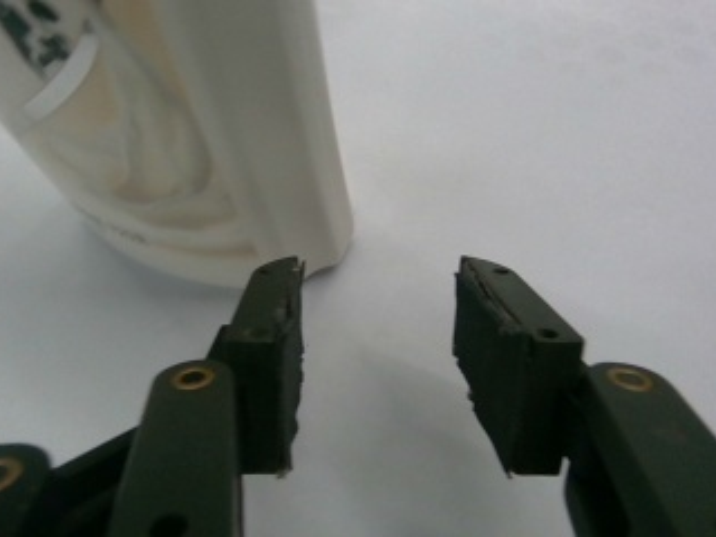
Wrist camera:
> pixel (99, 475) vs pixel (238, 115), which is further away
pixel (238, 115)
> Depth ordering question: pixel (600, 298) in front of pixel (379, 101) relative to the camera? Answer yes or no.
yes
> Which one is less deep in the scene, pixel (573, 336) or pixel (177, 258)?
pixel (573, 336)
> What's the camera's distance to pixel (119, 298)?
152 mm
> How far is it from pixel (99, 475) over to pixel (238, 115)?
64 mm
